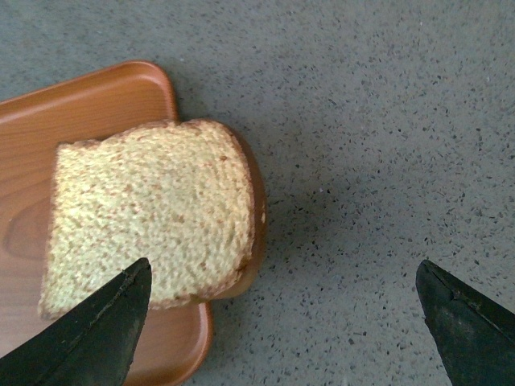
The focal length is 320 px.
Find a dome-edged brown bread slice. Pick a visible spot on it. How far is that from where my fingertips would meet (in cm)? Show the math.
Where the fingertips would meet: pixel (283, 268), depth: about 10.0 cm
Dome-edged brown bread slice: pixel (169, 192), depth: about 18.1 cm
Forward = object depth - fingertip depth = 18.1 - 10.0 = 8.1 cm
Right of the fingertips: about -5.8 cm
Down from the fingertips: about -2.5 cm
Distance = sqrt(forward^2 + right^2 + down^2) = sqrt(8.1^2 + (-5.8)^2 + (-2.5)^2) = 10.3 cm
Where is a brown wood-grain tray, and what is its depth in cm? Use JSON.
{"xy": [97, 104], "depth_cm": 24.1}
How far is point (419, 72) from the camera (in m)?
0.208
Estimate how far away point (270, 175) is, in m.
0.209
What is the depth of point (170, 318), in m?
0.196
